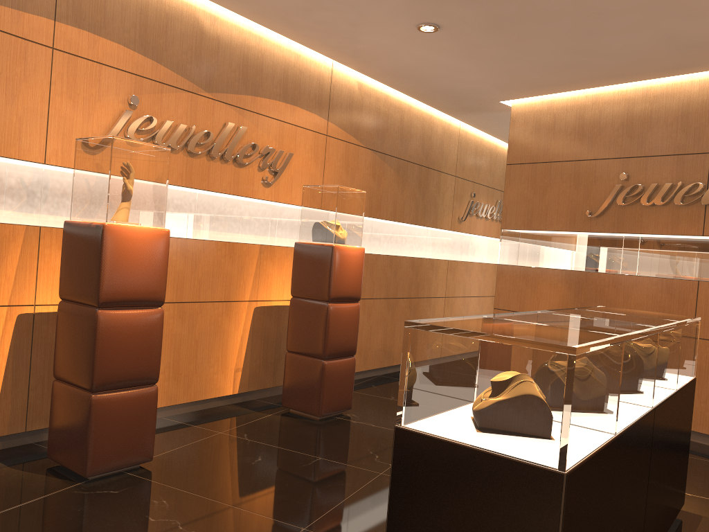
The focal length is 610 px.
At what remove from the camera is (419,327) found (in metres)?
2.13

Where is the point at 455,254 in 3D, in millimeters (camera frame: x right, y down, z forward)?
(1410, -160, 8595)

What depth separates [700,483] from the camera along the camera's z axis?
4.40m

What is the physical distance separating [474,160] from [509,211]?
203cm

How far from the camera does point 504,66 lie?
19.0ft

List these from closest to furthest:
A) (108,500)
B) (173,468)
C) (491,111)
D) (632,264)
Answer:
(108,500)
(173,468)
(632,264)
(491,111)

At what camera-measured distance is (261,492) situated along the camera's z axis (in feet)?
11.8

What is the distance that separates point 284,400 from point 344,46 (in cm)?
323

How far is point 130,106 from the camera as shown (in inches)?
174

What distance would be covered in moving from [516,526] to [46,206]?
3493 mm

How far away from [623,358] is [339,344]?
10.6ft

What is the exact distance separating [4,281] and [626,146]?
18.1 feet

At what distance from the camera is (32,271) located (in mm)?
3966

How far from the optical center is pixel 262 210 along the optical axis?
5.56 meters

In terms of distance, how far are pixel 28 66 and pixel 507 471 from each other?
3691 millimetres

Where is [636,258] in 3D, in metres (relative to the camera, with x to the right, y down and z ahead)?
(2.73, -0.08, 5.94)

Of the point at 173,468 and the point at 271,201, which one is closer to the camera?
the point at 173,468

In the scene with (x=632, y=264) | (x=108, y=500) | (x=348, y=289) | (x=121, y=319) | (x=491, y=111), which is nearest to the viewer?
(x=108, y=500)

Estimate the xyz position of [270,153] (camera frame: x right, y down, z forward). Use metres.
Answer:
(-0.76, -1.01, 5.52)

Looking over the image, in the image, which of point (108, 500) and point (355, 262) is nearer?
point (108, 500)

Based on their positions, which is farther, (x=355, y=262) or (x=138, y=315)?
(x=355, y=262)

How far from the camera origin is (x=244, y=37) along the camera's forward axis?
17.1 feet

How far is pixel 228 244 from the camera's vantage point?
5271 millimetres
